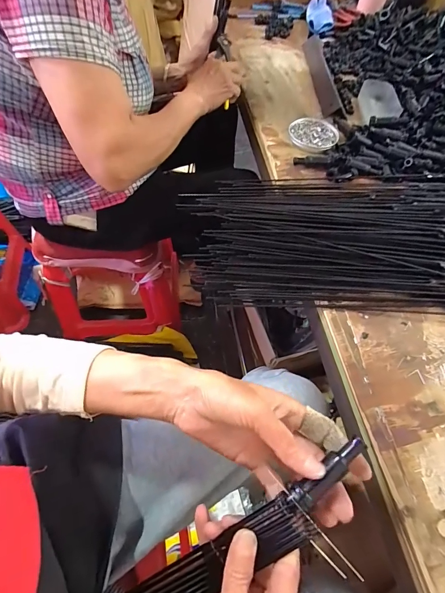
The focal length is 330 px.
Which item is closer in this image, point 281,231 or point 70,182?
point 281,231

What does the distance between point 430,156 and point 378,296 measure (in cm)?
32.5

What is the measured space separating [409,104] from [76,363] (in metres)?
0.716

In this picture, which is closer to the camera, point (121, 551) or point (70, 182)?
point (121, 551)

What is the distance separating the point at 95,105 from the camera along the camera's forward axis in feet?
1.525

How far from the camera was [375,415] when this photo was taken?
1.185ft

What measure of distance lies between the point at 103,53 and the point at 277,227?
0.331 metres

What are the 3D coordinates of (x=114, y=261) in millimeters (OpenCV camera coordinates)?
(-258, -85, 798)

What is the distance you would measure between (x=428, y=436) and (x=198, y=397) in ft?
0.857

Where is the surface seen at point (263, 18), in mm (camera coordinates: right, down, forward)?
(105, -706, 845)

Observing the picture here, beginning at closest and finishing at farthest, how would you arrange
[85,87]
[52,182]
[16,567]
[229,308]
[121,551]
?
[16,567] < [121,551] < [85,87] < [52,182] < [229,308]

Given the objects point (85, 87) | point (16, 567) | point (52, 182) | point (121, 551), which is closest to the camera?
point (16, 567)

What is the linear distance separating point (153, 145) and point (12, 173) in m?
0.279

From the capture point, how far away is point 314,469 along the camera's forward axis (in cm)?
24.1

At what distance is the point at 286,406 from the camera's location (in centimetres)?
28.1

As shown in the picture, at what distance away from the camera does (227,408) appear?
0.849ft

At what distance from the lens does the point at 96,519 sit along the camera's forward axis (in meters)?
0.358

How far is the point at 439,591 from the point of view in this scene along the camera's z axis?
28.4 cm

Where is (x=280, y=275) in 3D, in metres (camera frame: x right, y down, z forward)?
(0.076, -0.027, 0.438)

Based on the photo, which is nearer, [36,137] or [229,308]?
[36,137]

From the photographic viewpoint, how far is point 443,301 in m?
0.431

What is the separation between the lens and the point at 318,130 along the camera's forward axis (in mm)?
617

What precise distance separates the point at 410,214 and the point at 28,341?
501mm
